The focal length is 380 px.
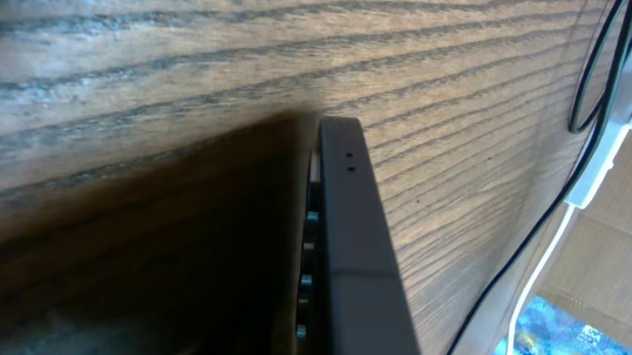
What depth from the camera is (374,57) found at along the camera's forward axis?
0.297ft

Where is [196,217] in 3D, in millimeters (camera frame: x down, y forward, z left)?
(8, 72, 23)

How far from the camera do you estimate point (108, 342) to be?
70mm

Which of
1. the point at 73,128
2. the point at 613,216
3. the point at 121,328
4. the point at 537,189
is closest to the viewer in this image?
the point at 73,128

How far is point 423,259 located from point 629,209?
0.768 m

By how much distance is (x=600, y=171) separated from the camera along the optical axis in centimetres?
41.6

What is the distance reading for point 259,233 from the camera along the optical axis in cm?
8.8

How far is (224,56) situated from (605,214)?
91.1cm

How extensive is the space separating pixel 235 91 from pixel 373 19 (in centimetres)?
3.8

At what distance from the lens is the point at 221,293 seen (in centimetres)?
8.7

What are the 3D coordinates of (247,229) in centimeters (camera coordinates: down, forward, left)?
(1.1, 8.4, 1.5)

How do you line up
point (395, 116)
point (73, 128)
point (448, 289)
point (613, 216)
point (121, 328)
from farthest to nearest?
point (613, 216) → point (448, 289) → point (395, 116) → point (121, 328) → point (73, 128)

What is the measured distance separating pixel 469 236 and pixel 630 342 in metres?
0.817

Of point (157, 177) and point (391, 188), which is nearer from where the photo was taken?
point (157, 177)

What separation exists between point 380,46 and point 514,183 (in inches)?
7.89

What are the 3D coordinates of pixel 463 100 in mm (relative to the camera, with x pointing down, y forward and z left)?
(-28, 138, -53)

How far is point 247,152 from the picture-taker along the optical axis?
0.075m

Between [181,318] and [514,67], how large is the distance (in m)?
0.159

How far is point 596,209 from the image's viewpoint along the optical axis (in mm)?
766

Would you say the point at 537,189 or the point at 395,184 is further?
the point at 537,189

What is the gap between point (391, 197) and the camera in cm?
12.9

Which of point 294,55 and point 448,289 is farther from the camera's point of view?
point 448,289

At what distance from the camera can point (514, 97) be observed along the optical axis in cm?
17.9
